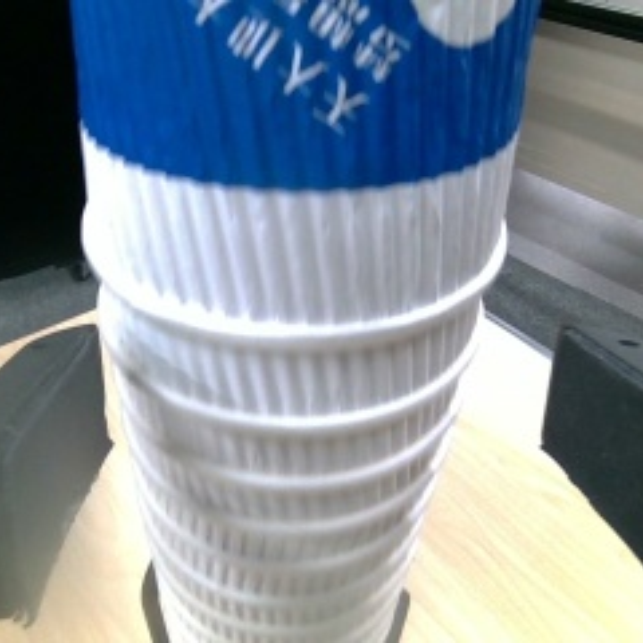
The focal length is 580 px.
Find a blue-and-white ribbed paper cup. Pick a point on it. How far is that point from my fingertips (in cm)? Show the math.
Where the fingertips would meet: at (318, 354), depth ≈ 11.2 cm
Blue-and-white ribbed paper cup: at (304, 121), depth ≈ 6.4 cm
Ahead = object depth − fingertip depth = 6.4 − 11.2 = -4.8 cm
Right of the fingertips ≈ -0.5 cm
Down from the fingertips ≈ -2.8 cm
Straight-line distance = √(ahead² + right² + down²) = √((-4.8)² + (-0.5)² + (-2.8)²) = 5.6 cm
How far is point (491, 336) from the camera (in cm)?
49.1
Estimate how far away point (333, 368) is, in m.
0.09
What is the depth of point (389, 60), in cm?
6.1
